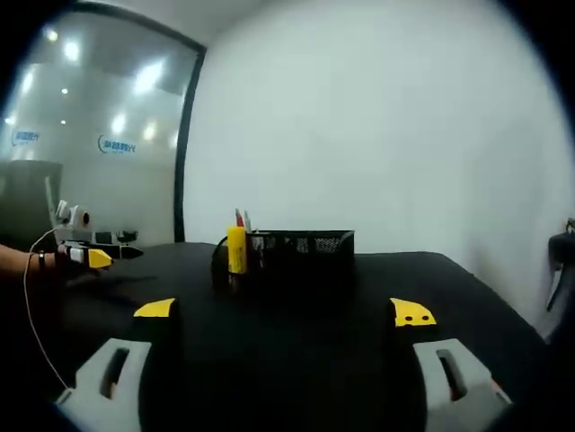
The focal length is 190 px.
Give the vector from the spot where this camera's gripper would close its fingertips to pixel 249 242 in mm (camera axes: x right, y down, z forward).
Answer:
(-79, -5, 224)

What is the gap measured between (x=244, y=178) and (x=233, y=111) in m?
0.390

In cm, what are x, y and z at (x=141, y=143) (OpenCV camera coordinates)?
(-82.6, -41.3, 81.0)

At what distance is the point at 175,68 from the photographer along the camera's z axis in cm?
90.1

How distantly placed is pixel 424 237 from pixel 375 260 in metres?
0.195

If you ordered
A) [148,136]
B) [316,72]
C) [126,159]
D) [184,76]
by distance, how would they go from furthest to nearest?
[184,76] > [148,136] > [126,159] > [316,72]

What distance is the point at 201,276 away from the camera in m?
0.392

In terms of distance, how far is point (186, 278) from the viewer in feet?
1.206

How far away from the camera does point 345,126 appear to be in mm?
594

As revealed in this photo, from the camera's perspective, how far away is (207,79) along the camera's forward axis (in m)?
0.998

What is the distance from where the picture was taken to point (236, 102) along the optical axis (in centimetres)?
84.4

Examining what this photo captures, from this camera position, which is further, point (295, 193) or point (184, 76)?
point (184, 76)

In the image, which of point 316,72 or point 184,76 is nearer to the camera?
point 316,72

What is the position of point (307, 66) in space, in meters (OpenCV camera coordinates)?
(0.100, -0.661, 0.652)

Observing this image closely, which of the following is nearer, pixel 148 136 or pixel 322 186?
pixel 322 186

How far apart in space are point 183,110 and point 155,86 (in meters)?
0.289

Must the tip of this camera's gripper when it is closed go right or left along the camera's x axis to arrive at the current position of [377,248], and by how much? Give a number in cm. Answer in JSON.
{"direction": "right", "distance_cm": 28.6}

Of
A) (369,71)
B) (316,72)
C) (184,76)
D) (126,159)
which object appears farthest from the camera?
(184,76)

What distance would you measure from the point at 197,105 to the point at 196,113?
0.069 meters

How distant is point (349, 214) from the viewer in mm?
602

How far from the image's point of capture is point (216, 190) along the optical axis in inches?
35.59

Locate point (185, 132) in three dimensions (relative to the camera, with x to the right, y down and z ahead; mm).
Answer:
(-657, -545, 1052)

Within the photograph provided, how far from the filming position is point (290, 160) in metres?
0.704

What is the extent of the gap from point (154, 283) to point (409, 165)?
75.1 cm

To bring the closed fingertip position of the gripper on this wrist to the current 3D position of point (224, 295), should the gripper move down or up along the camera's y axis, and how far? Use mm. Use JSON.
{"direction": "down", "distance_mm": 80}

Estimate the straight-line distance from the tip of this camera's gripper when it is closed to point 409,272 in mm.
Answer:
340

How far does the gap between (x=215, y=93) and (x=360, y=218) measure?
42.32 inches
